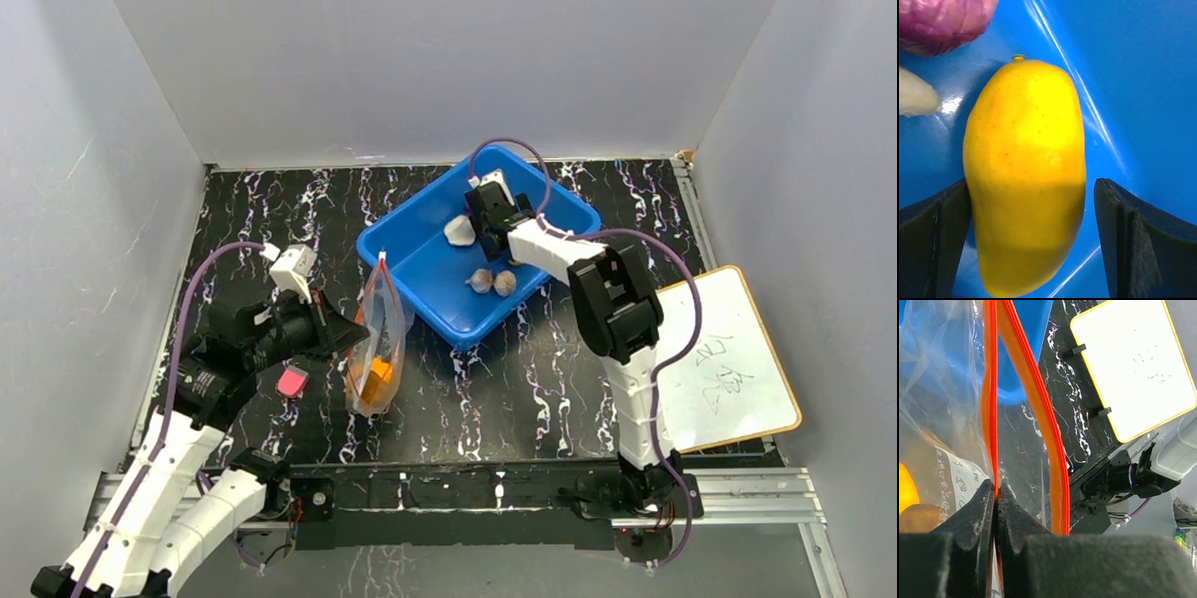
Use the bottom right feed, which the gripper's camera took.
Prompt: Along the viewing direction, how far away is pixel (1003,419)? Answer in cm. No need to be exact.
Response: 45 centimeters

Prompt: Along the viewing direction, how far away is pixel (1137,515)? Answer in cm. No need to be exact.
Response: 70 centimeters

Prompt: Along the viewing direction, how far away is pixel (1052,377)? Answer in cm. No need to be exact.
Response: 55 centimeters

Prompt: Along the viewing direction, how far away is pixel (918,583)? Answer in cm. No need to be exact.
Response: 3 centimeters

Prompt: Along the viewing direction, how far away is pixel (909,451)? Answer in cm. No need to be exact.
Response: 27 centimeters

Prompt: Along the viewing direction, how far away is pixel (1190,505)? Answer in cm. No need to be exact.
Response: 86 centimeters

